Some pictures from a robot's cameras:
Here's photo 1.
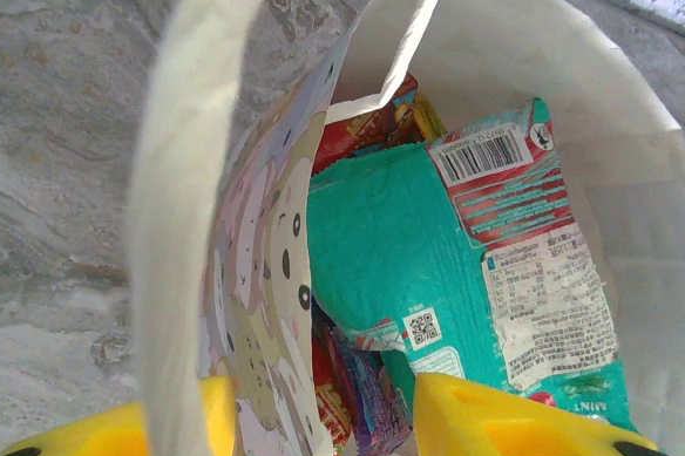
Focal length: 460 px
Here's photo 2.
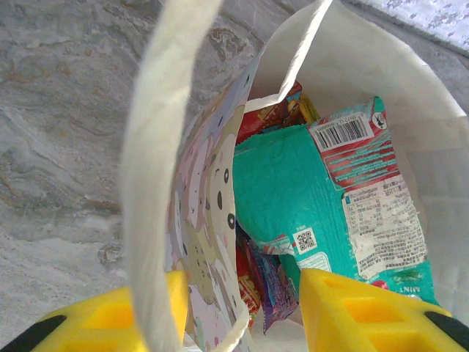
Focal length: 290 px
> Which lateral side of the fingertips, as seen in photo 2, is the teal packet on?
right
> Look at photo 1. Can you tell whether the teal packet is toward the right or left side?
right
